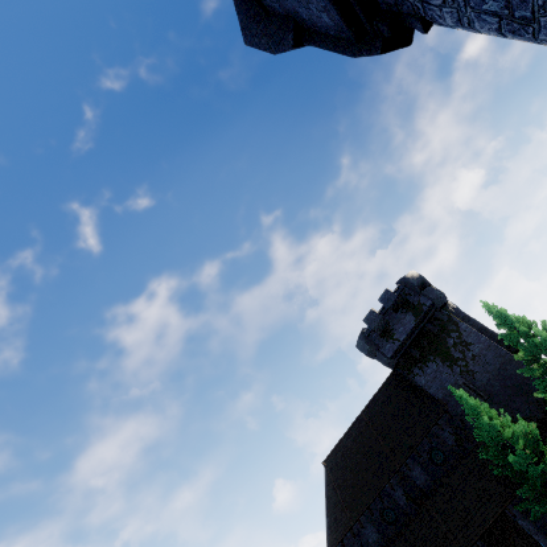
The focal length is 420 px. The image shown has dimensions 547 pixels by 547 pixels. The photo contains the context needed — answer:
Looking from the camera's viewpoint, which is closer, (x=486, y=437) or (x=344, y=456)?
(x=486, y=437)

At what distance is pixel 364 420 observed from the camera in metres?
39.2

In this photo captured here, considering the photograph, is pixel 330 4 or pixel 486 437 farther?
pixel 486 437

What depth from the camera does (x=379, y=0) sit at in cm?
693

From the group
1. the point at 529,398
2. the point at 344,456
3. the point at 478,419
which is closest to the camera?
the point at 478,419

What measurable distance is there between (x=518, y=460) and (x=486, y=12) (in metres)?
25.0

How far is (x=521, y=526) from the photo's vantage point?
89.9ft

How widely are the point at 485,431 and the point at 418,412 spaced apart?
30.2ft

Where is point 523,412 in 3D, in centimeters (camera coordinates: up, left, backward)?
(-939, -1689, -3101)

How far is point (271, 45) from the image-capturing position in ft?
30.2

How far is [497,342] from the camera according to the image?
33644 millimetres

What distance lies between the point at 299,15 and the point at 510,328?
84.2ft

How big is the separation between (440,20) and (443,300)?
3100cm

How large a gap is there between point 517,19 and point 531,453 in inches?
1031

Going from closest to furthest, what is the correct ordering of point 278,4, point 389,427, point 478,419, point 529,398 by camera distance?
point 278,4, point 478,419, point 529,398, point 389,427

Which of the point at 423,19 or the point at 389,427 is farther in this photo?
the point at 389,427

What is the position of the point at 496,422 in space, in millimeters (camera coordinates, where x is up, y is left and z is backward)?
(-8404, -12565, -25871)

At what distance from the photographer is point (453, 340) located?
3424cm

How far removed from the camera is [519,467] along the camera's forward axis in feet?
80.6

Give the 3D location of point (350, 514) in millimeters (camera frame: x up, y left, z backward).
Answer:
(-19146, -5946, -35511)

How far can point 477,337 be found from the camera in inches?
1316

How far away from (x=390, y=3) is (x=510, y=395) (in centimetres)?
3143

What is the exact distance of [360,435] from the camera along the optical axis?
38.8 m
